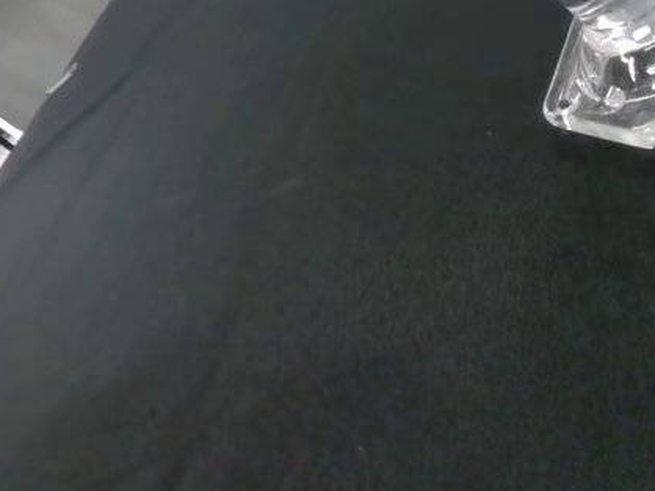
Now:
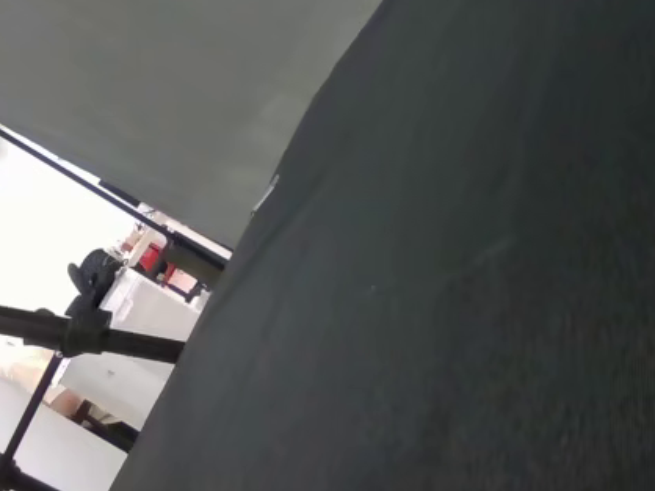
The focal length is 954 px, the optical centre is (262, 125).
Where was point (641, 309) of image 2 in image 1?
[387, 254]
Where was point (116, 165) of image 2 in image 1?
out of view
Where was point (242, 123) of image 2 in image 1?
out of view
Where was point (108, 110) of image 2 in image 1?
out of view
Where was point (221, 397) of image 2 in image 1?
[14, 273]
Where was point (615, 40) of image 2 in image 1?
[398, 31]
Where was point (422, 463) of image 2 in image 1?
[210, 347]
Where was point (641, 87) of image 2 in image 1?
[412, 79]
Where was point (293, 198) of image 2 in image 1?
[94, 93]
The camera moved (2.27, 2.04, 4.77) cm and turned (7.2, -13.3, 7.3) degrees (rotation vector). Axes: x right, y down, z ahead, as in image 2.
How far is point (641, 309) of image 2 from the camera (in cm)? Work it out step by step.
In image 1: (387, 254)
Lens distortion: small
With the camera's turn undone = (387, 254) rotated by (-7.2, 13.3, -7.3) degrees = (655, 358)
Shift in y = 358 - 309 = 49 px
Pixels from centre = 358 - 125 = 233 px
Depth = (focal length × move down - pixels from centre × move ahead) / shift = (954 × 2.04 - 233 × 4.77) / 49 = (1946.16 - 1111.41) / 49 = 834.75 / 49 = 17.0 cm
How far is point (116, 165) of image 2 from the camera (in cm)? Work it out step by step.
In image 1: out of view, so can't triangulate
Depth by eye ≈ 230.5 cm
